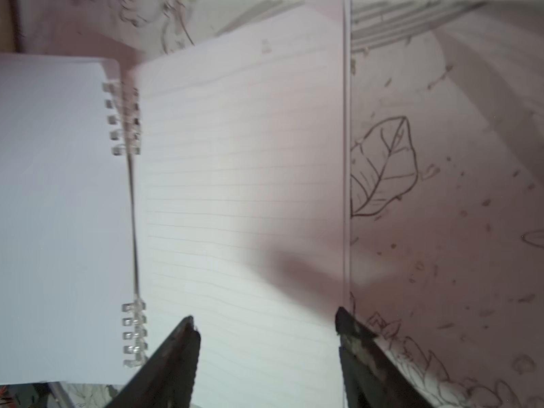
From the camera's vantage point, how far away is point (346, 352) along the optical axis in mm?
85

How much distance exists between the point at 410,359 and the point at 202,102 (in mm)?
161

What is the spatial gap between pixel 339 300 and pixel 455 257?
5.0 cm

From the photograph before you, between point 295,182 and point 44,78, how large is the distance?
0.168m

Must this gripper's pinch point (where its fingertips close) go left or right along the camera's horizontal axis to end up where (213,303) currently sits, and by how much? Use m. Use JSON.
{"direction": "left", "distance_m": 0.036}

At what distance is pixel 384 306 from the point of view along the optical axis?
4.08 inches

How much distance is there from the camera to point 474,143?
86 mm

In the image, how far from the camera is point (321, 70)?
4.18 inches

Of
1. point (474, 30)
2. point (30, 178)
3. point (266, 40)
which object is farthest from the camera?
point (30, 178)

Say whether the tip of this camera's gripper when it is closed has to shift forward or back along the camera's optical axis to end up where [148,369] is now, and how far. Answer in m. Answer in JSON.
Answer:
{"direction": "back", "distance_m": 0.029}

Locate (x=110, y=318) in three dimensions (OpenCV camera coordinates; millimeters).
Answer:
(-124, 82, 174)

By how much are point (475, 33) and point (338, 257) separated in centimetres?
9.4

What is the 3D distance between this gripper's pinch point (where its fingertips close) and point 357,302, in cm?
4.4

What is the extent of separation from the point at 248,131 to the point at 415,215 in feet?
0.288

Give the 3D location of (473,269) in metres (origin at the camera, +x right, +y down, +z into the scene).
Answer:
(0.076, 0.023, 0.089)

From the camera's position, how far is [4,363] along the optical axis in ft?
0.528

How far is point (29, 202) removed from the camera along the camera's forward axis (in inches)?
5.74

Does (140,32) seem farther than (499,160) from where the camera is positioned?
Yes

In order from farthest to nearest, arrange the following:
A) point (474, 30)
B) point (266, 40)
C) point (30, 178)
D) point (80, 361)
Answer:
point (80, 361), point (30, 178), point (266, 40), point (474, 30)

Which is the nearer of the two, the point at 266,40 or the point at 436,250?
the point at 436,250

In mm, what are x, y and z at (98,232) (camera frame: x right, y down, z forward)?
(-127, 19, 164)

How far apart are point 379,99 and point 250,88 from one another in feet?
0.212

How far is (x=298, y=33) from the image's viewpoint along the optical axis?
0.358 ft

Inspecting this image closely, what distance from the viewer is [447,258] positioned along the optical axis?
9.2 centimetres

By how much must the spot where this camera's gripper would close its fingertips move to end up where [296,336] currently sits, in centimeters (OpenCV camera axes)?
(1.5, 1.6, 2.7)

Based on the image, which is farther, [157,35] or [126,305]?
[126,305]

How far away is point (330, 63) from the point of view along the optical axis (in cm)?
10.4
